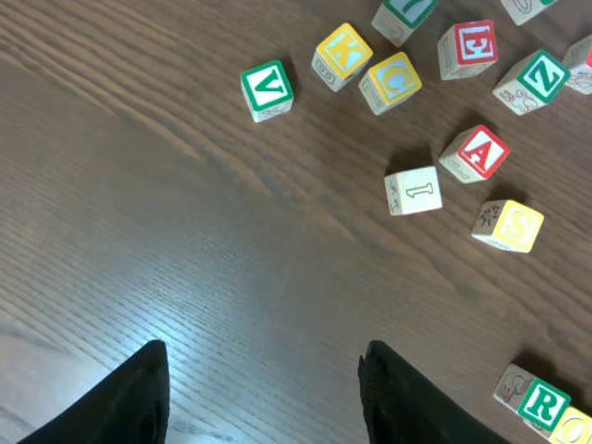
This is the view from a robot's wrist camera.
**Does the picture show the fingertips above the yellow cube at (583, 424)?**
Yes.

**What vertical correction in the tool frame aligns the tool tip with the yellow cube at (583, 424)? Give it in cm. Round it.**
You need 18 cm down.

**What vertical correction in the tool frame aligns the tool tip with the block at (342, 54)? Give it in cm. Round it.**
You need 5 cm up.

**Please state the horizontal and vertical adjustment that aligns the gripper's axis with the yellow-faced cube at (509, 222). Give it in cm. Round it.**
Move the gripper 18 cm to the right and 5 cm down.

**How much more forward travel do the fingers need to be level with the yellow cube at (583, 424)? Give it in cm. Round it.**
The yellow cube at (583, 424) is 12 cm ahead.

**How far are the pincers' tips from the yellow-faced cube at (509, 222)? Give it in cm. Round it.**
Estimated at 26 cm.

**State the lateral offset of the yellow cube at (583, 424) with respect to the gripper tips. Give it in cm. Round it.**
Maybe 23 cm to the right.

